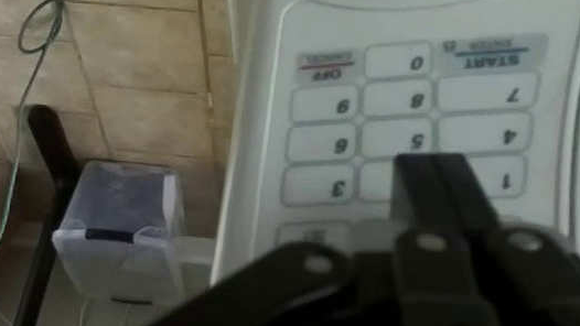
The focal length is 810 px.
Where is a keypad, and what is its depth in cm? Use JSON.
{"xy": [414, 99], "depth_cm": 20.3}
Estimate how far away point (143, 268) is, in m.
2.360
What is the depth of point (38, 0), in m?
1.815
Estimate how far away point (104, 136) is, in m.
2.267
